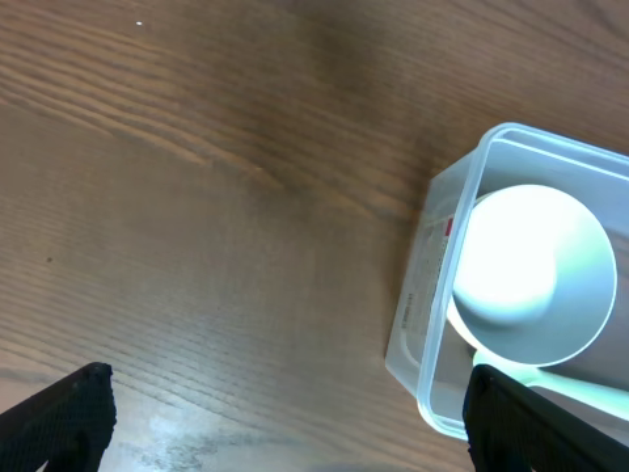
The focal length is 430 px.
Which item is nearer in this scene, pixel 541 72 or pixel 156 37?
pixel 156 37

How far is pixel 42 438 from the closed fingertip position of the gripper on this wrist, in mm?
47

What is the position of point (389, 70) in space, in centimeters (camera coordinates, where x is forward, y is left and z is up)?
(35.5, -6.1, 13.6)

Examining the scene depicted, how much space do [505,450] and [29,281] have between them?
1.076 feet

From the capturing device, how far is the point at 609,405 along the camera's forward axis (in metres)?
0.347

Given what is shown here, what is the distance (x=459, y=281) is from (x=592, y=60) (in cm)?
23.7

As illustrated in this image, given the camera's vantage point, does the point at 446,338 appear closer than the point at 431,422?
No

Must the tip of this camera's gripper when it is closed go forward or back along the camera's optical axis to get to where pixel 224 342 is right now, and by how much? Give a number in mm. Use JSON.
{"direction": "forward", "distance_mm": 222}

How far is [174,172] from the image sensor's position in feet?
1.050

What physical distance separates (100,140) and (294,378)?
233 millimetres

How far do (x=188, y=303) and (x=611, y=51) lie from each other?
0.420 m

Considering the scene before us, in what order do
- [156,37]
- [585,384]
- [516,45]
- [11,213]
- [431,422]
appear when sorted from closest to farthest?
[431,422] < [11,213] < [156,37] < [585,384] < [516,45]

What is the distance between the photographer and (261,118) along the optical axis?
33.4 cm

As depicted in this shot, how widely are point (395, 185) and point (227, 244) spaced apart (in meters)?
0.141

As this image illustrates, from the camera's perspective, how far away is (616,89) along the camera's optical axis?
387mm

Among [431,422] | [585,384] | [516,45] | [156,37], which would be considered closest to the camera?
[431,422]

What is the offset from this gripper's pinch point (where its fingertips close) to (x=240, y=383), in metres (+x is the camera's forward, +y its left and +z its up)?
(0.221, 0.048, -0.077)

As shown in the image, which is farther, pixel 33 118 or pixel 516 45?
pixel 516 45

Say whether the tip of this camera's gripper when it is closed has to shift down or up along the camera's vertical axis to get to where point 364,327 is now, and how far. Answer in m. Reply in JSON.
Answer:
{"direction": "down", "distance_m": 0.037}

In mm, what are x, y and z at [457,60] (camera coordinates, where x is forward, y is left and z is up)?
(365, -120, 147)

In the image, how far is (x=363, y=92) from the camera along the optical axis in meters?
0.350

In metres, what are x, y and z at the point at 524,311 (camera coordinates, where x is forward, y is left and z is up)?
(0.330, -0.157, -0.057)

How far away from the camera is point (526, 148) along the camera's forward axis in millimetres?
273

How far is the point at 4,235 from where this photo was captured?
29.6 centimetres

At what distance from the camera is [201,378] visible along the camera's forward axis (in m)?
0.312

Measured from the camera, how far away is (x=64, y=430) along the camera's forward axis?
0.250 feet

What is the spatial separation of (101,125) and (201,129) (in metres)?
0.076
